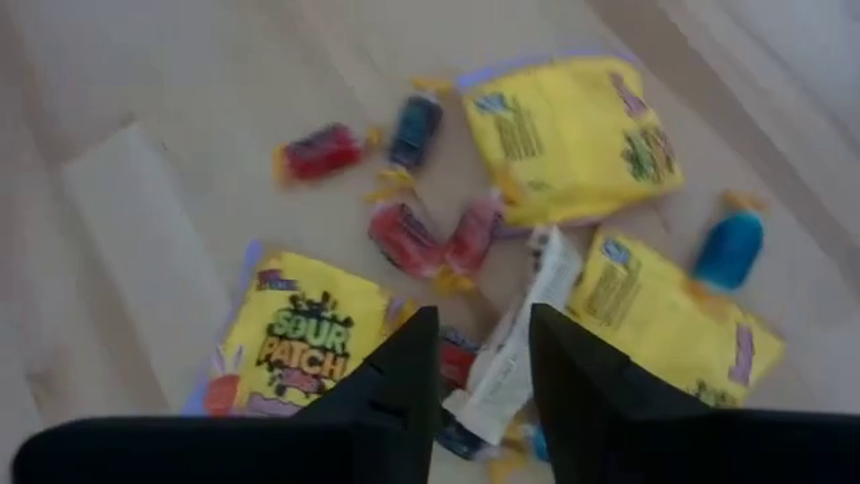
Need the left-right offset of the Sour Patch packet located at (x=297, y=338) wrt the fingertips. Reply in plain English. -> For the Sour Patch packet located at (x=297, y=338): 6.4 centimeters to the left.
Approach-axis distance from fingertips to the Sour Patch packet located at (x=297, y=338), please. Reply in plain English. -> 5.1 centimeters from the fingertips.
